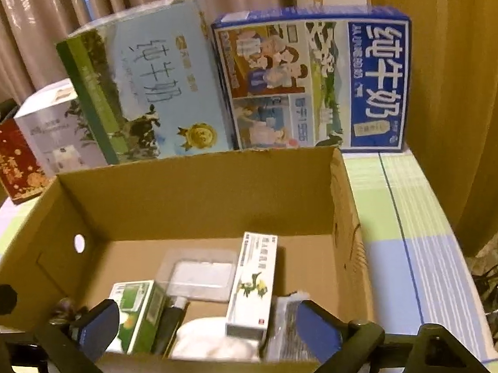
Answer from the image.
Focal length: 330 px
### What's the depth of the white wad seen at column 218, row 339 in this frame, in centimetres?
29.9cm

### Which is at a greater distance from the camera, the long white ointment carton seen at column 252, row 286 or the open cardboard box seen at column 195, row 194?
the open cardboard box

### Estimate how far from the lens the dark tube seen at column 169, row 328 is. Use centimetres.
33.6cm

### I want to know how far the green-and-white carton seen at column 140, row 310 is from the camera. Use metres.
0.323m

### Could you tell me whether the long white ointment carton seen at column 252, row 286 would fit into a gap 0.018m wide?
no

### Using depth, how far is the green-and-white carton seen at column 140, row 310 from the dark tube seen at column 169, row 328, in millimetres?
38mm

